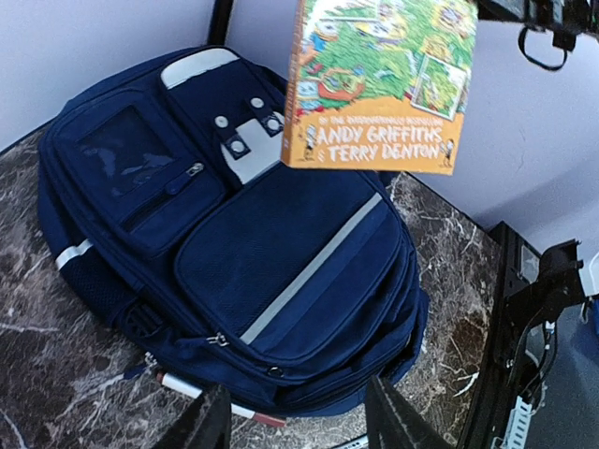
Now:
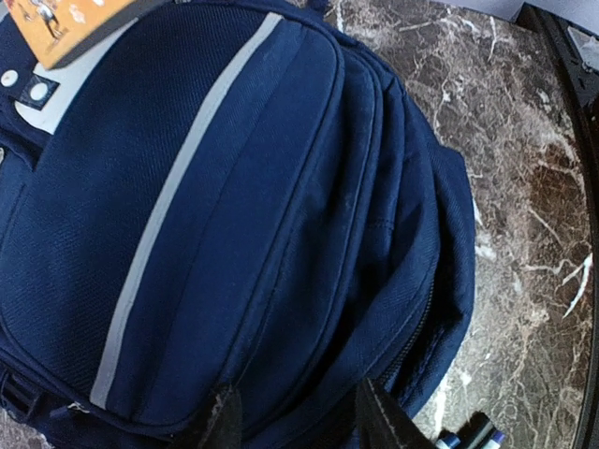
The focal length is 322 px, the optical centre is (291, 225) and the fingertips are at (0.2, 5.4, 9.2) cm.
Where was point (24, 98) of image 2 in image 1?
[227, 144]
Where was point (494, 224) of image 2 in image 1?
[430, 337]
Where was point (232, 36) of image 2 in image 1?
[359, 195]
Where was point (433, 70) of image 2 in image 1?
[429, 249]
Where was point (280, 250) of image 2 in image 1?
[358, 308]
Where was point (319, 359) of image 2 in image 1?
[356, 352]
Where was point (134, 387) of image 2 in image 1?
[272, 341]
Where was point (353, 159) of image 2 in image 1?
[392, 281]
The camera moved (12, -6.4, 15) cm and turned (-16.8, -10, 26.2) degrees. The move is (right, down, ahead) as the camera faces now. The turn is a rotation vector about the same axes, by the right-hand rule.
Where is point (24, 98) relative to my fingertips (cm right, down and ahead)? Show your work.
In image 1: (227, 144)
Lens distortion: too large to triangulate
Estimated depth ≈ 15.9 cm
Right of the camera ≈ -18.8 cm
Down from the camera ≈ -9.0 cm
From the fingertips = (right, down, depth) - fingertips = (-18.8, -9.0, 15.9) - (0.2, 5.4, 9.2) = (-19.0, -14.4, 6.7) cm
Between the fingers? no
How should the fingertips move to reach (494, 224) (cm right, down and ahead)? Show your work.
In image 1: (430, 337)
Lens distortion: too large to triangulate
Estimated depth ≈ 17.9 cm
Right of the camera ≈ 13.1 cm
Down from the camera ≈ -0.1 cm
From the fingertips = (right, down, depth) - fingertips = (13.1, -0.1, 17.9) - (0.2, 5.4, 9.2) = (12.9, -5.5, 8.7) cm
Between the fingers? no
